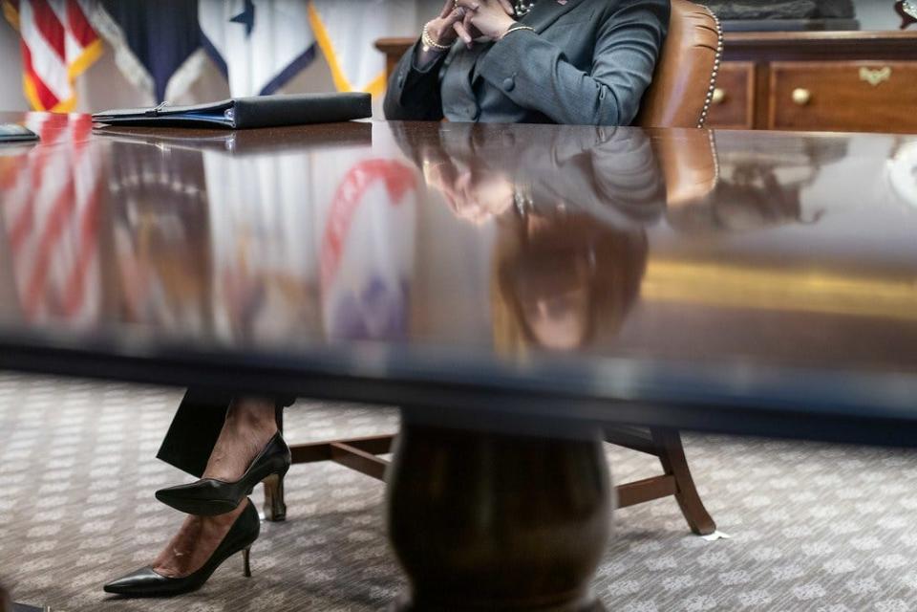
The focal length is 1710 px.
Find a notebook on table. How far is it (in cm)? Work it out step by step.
Pixel: (247, 112)
Endpoints: (93, 120), (372, 106)
Apparent size = sqrt((372 - 93)**2 + (120 - 106)**2) = 279 px
Actual size ~ 35.9 cm
Distance from the camera = focal length * actual size / apparent size = 1710 * 35.9 / 279 = 220.0 cm
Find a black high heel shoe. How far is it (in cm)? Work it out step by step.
Pixel: (200, 577)
Endpoints: (106, 592), (259, 531)
Apparent size = sqrt((259 - 106)**2 + (592 - 531)**2) = 165 px
Actual size ~ 23.1 cm
Distance from the camera = focal length * actual size / apparent size = 1710 * 23.1 / 165 = 239.4 cm
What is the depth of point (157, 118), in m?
2.195
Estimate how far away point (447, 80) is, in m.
2.784
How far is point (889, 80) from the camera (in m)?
3.174
